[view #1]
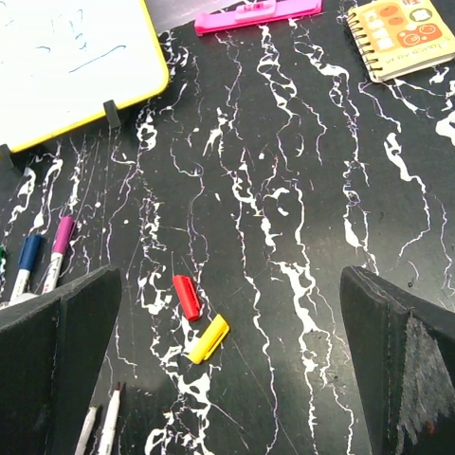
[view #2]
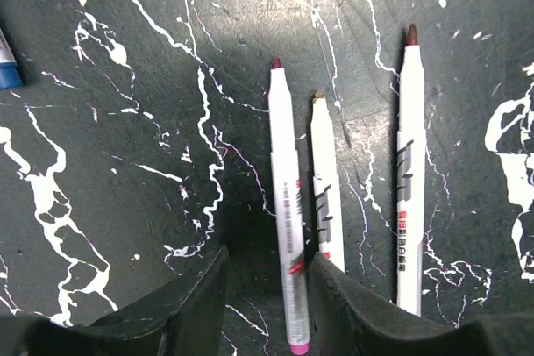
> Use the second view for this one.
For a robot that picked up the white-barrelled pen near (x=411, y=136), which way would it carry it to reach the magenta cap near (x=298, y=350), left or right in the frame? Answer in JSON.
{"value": "left"}
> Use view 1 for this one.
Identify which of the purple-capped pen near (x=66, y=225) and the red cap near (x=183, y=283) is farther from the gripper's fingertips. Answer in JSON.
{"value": "purple-capped pen"}
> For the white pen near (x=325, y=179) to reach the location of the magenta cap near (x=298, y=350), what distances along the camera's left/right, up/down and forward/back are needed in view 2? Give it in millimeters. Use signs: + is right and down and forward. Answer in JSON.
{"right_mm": -8, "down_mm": 81, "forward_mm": 36}
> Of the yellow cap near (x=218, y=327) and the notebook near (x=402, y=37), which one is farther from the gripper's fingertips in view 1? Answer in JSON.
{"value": "notebook"}
